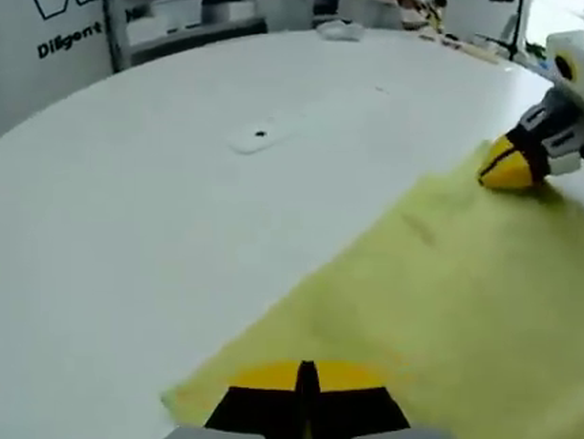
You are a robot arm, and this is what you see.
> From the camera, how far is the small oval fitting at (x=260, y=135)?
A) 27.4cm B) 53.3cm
A)
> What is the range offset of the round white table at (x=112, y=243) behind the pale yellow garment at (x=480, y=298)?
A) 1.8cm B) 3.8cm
B)
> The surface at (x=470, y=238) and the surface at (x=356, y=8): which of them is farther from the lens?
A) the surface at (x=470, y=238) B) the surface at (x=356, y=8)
B)
